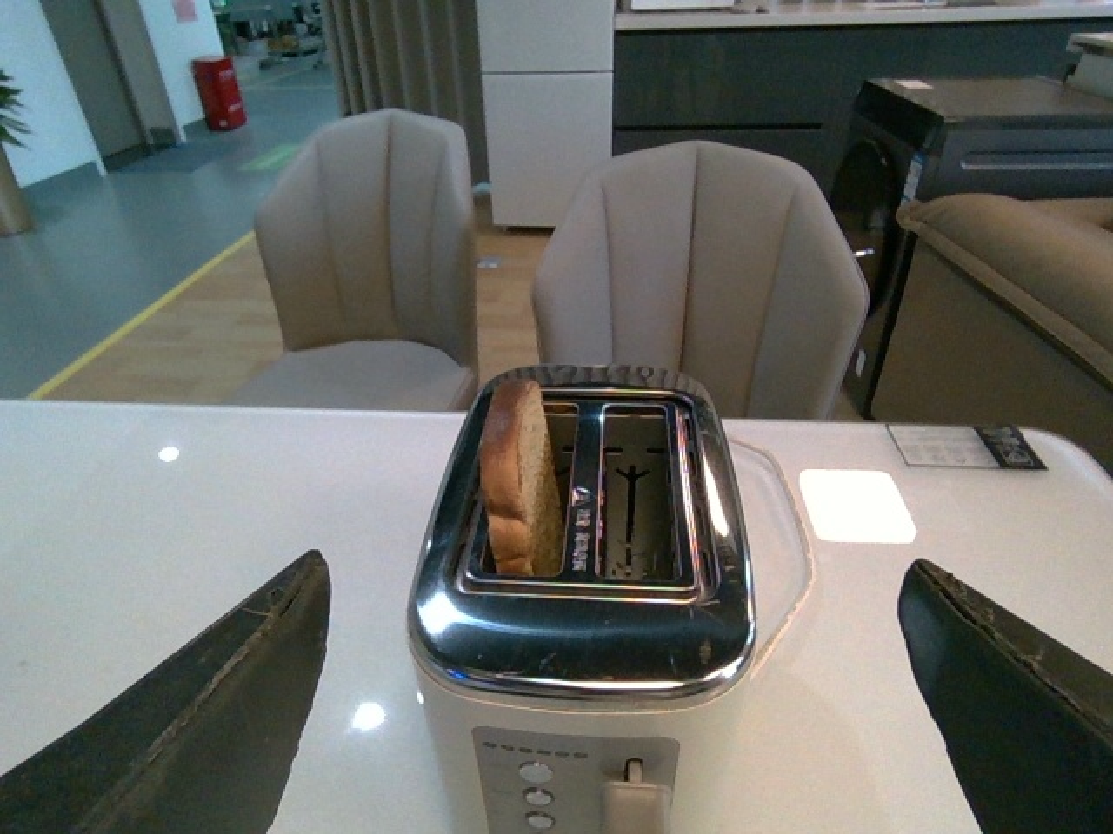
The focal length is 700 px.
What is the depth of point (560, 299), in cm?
105.8
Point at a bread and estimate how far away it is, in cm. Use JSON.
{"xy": [519, 478], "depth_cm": 32.9}
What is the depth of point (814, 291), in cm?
105.3
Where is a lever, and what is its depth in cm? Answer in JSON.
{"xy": [632, 789], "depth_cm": 28.5}
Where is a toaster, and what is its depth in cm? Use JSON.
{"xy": [583, 694], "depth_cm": 26.7}
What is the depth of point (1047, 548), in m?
0.591
